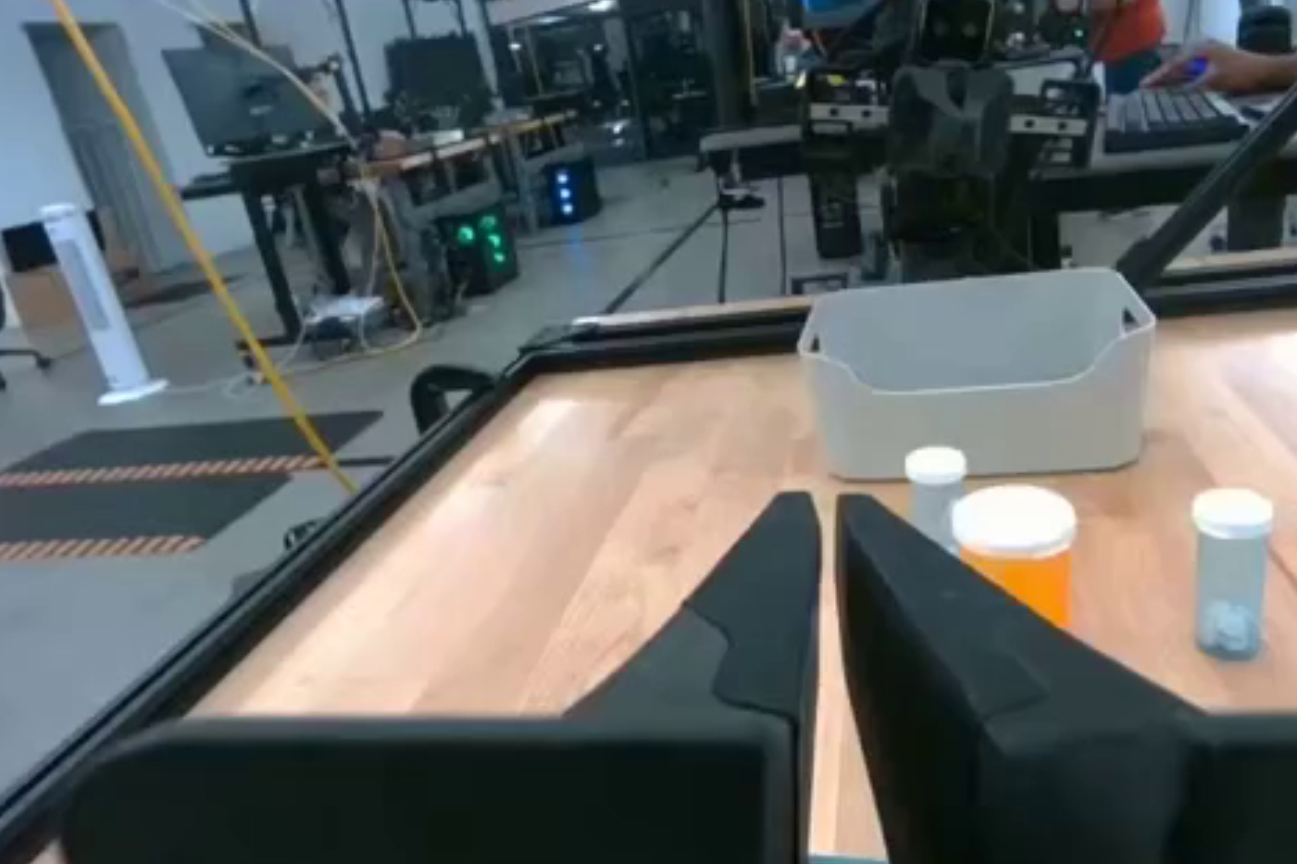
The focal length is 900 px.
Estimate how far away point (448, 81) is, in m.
5.031
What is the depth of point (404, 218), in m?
4.629
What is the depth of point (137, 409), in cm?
397.5
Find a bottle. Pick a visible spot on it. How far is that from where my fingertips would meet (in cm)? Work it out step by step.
Where the fingertips would meet: at (829, 538), depth ≈ 11.0 cm
Bottle: at (1234, 512), depth ≈ 32.5 cm
Ahead = object depth − fingertip depth = 32.5 − 11.0 = 21.5 cm
Right of the fingertips ≈ 16.8 cm
Down from the fingertips ≈ 2.9 cm
Distance = √(ahead² + right² + down²) = √(21.5² + 16.8² + 2.9²) = 27.4 cm
